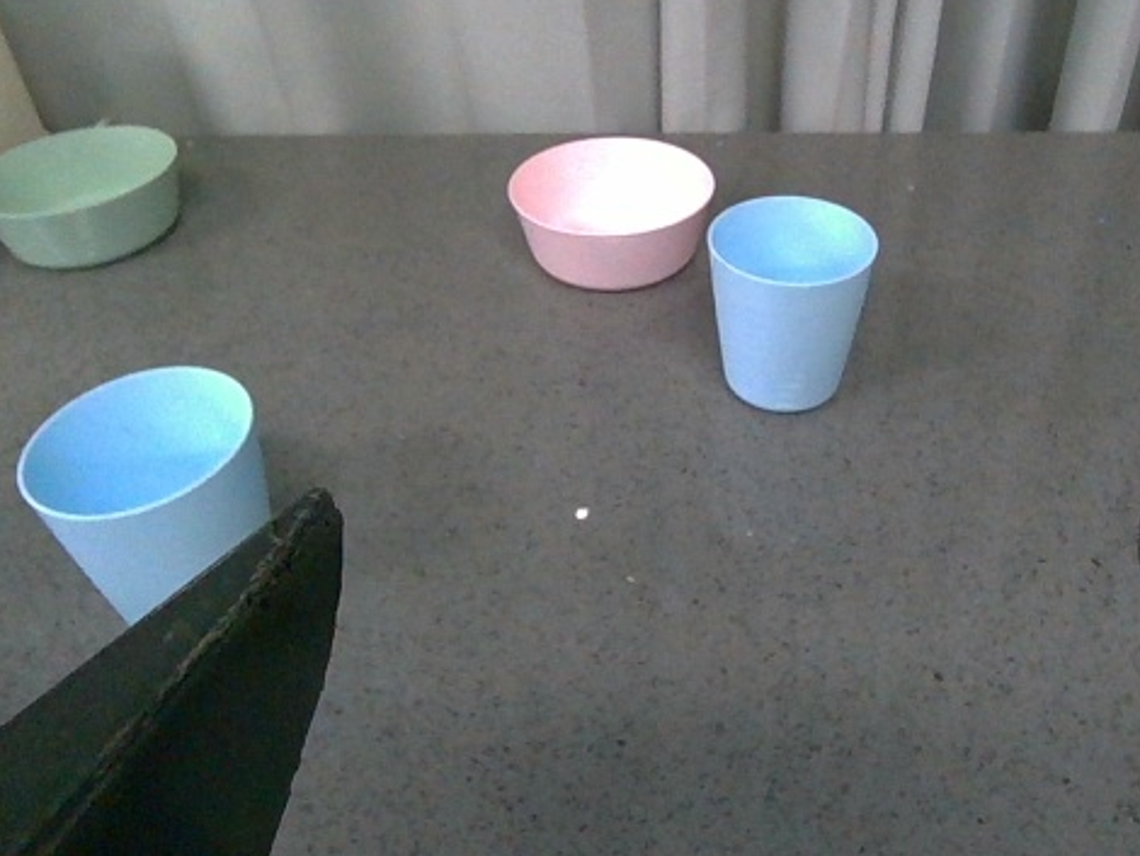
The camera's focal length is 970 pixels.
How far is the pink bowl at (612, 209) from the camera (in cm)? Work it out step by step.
Real size ≈ 11.4 cm
Edges: (517, 213), (704, 213)
Size in pixels = 704 − 517 = 187 px
Depth = focal length × real size ÷ size in pixels = 970 × 11.4 ÷ 187 = 59.1 cm
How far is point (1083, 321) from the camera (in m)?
0.532
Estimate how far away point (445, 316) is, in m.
0.541
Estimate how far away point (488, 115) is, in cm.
74.2
